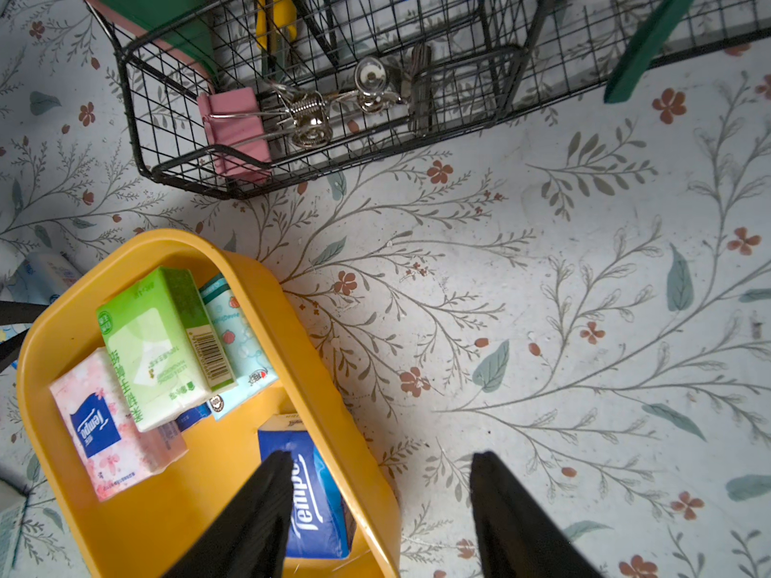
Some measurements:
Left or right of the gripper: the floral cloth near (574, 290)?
Pretty sure it's right.
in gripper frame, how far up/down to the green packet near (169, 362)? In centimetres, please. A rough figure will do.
Move 3 cm down.
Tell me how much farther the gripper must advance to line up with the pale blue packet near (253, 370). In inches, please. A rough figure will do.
Approximately 4 in.
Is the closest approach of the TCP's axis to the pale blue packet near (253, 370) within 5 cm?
no
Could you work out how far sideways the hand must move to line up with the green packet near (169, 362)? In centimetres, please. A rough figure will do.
That's 12 cm left.
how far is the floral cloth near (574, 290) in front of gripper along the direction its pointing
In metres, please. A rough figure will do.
About 0.11 m along the axis.
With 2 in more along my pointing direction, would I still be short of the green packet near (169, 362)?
yes
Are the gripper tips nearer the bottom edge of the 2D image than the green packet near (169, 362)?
Yes.
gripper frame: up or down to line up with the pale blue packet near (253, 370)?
Move the gripper down.
